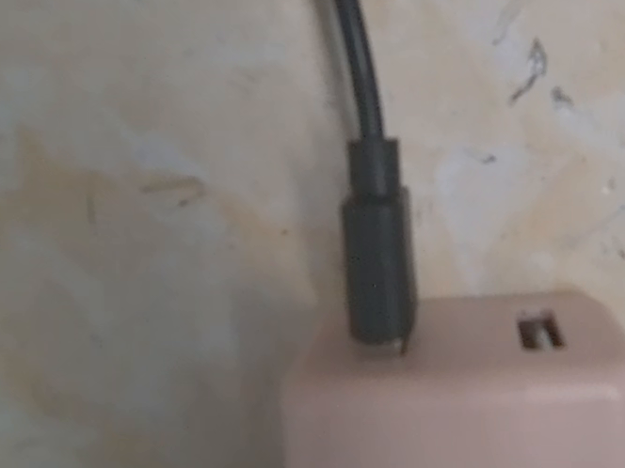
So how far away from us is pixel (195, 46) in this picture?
About 3.2 inches
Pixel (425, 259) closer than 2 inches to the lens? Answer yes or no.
No
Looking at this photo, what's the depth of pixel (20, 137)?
About 3.5 inches
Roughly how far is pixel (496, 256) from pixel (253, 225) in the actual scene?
About 1.3 inches
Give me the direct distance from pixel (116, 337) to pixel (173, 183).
About 0.9 inches
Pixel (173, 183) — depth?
About 3.4 inches
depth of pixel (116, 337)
About 3.7 inches
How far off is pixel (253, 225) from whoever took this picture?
About 3.4 inches
